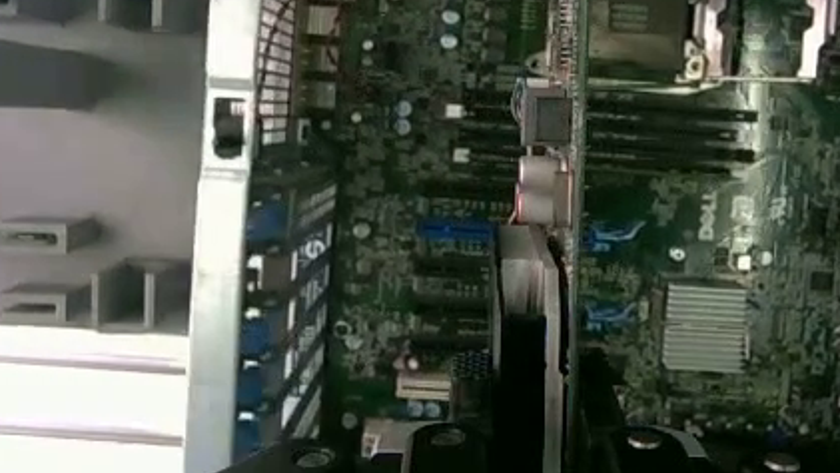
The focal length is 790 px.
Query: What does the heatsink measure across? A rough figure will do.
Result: Width-wise, the heatsink comes in at 2 inches.
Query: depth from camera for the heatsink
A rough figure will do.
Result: The range from the camera to the heatsink is 16 inches.
